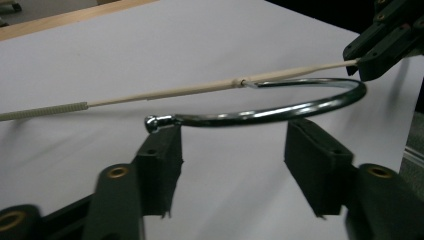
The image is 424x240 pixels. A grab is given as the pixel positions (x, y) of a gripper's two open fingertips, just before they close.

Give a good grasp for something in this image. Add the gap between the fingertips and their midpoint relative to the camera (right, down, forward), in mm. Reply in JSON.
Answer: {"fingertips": [[242, 92], [242, 107]], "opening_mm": 25, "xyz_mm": [35, -22, 243]}

